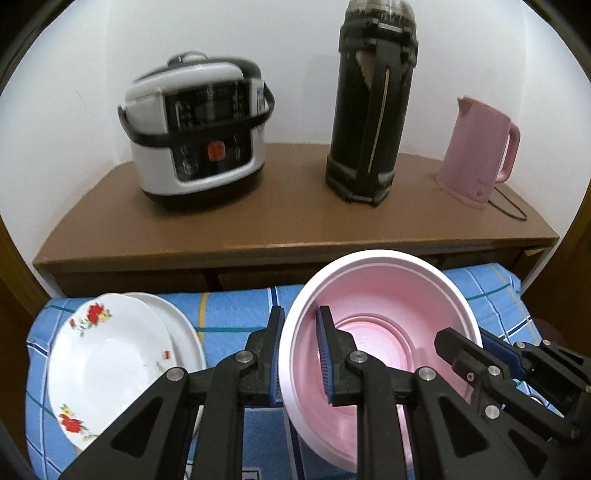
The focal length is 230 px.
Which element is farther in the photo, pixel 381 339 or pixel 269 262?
pixel 269 262

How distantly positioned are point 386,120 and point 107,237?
40.2cm

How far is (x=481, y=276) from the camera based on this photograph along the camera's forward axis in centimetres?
28.7

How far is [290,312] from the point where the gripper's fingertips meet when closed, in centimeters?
3.3

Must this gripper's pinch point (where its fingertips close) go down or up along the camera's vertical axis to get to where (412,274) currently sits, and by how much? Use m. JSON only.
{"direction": "up", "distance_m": 0.022}

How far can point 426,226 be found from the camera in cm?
29.6

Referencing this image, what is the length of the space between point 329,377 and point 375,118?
267mm

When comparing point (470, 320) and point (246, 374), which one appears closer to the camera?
point (246, 374)

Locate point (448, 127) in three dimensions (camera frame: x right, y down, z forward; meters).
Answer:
(0.480, -0.403, 0.521)

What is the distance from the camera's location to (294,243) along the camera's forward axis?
0.819 feet

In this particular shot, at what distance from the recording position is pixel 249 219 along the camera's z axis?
277 millimetres

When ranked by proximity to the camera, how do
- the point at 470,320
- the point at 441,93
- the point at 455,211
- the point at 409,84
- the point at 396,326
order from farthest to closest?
the point at 441,93 > the point at 455,211 > the point at 409,84 > the point at 396,326 > the point at 470,320

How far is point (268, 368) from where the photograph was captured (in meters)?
0.075

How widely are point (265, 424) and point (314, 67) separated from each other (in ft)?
2.104

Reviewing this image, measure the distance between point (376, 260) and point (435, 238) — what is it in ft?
0.717

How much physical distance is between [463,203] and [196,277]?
0.507 metres

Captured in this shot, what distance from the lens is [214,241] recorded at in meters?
0.244

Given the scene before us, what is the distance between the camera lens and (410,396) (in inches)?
2.46

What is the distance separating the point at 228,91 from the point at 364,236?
0.237m

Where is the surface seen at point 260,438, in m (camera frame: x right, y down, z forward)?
(-0.030, 0.152, 0.140)

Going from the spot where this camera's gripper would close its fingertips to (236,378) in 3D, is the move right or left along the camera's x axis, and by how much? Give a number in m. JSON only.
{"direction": "left", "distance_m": 0.021}

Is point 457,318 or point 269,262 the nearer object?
point 457,318

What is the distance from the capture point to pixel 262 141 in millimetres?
292

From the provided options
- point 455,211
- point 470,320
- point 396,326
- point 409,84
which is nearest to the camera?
point 470,320

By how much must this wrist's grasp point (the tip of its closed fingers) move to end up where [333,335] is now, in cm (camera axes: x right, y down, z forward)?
(1.6, 0.1, -3.7)

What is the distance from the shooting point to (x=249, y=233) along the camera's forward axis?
25.7 centimetres

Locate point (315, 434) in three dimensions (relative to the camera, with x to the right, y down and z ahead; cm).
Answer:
(0.7, 7.0, 6.7)
